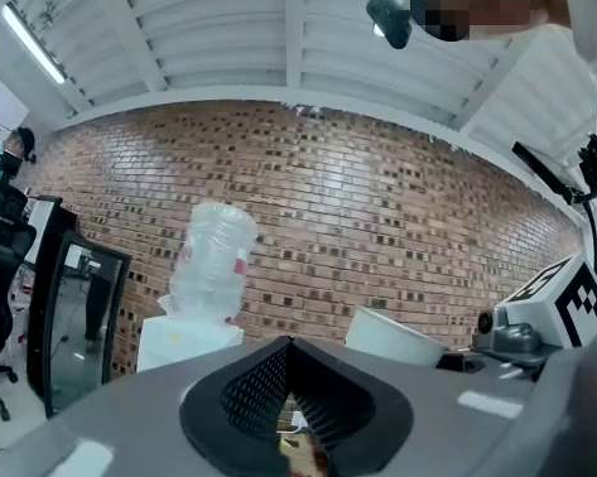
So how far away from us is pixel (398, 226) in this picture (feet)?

3.5

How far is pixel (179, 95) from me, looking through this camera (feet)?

4.5

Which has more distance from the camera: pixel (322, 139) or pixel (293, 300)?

pixel (322, 139)

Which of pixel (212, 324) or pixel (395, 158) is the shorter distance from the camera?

pixel (212, 324)

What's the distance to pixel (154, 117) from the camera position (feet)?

4.2

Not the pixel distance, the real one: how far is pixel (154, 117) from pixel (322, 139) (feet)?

4.9

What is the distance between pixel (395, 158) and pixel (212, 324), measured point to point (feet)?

4.8

